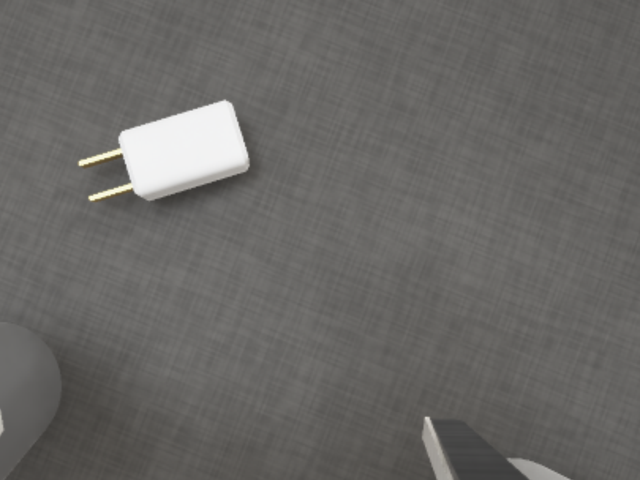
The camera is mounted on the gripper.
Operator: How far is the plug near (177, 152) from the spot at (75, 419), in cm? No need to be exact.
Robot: 10 cm
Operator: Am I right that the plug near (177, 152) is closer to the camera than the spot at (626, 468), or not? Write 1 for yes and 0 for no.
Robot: 1
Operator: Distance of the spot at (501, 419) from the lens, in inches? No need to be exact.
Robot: 9 in
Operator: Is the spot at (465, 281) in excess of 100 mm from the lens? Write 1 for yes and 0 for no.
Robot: 1
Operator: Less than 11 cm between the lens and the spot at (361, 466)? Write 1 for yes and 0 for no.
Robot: 0
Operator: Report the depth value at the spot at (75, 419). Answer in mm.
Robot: 205 mm
